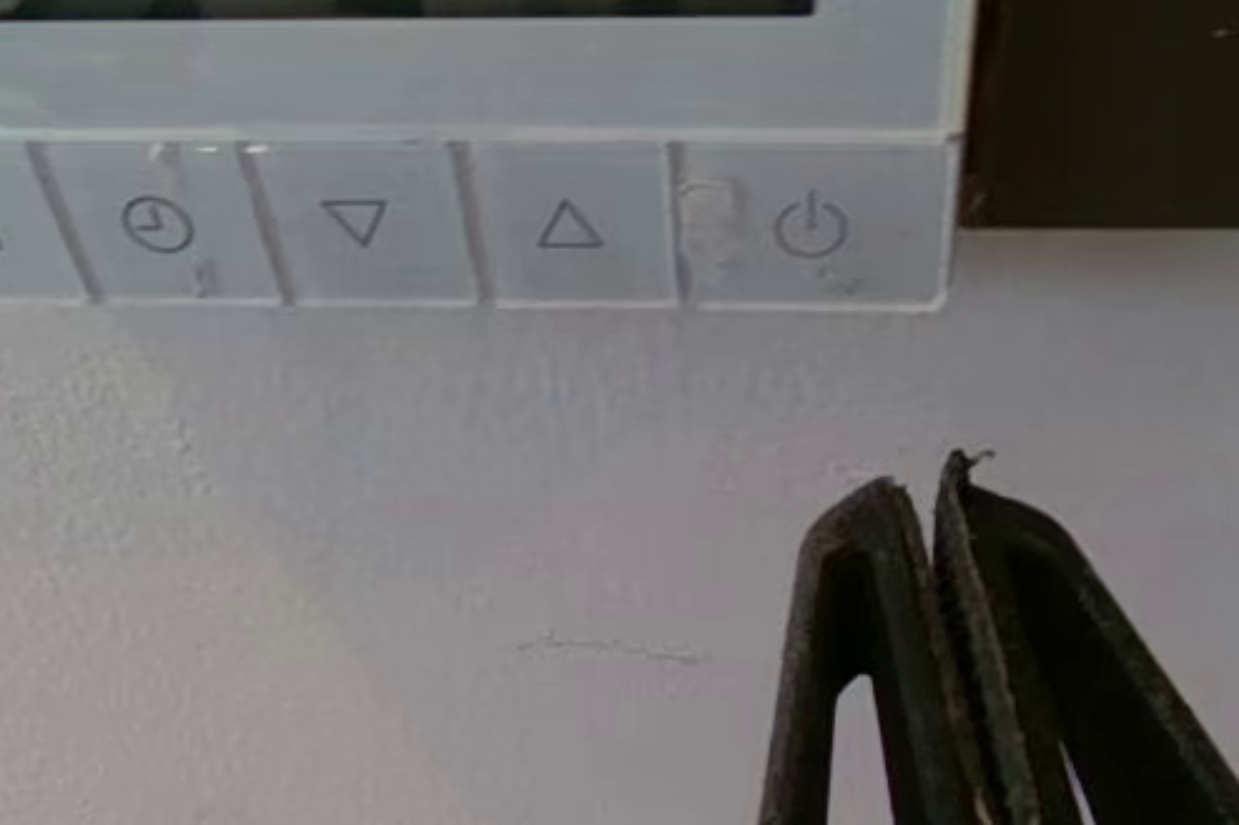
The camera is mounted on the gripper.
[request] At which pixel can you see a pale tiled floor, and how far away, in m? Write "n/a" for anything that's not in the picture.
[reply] n/a
